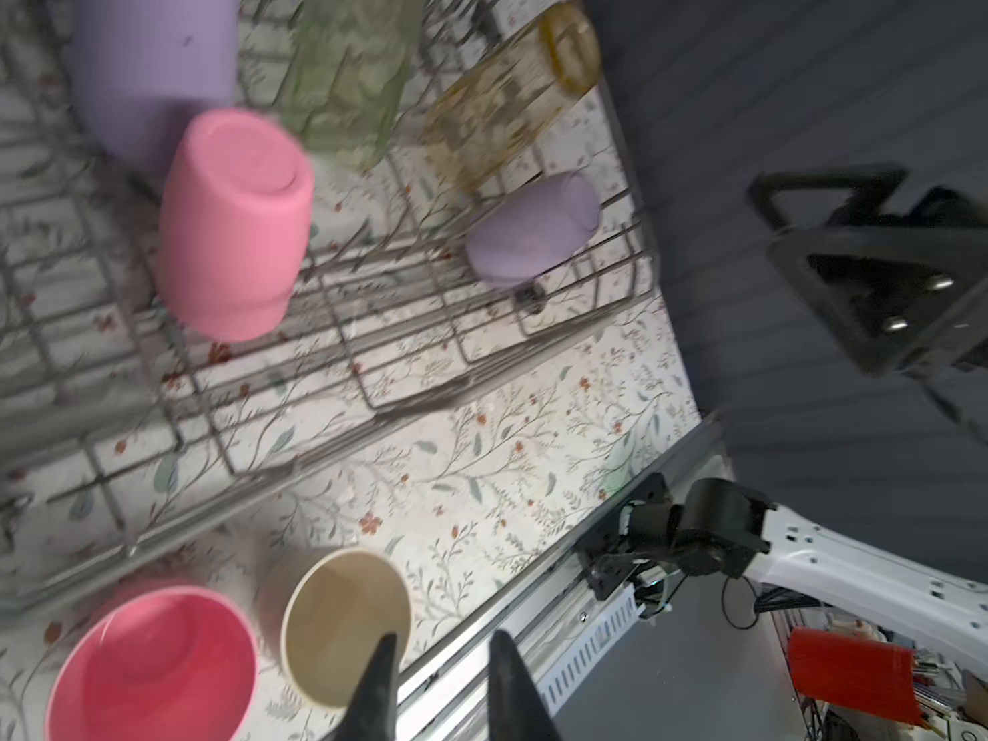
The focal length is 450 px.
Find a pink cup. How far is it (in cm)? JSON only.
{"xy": [240, 179], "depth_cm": 20.9}
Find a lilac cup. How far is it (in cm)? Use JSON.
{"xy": [530, 235], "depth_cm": 37.6}
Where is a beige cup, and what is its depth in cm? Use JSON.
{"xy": [334, 596], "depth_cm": 31.7}
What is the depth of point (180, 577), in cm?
28.9
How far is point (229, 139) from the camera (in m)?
0.21
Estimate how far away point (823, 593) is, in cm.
41.9
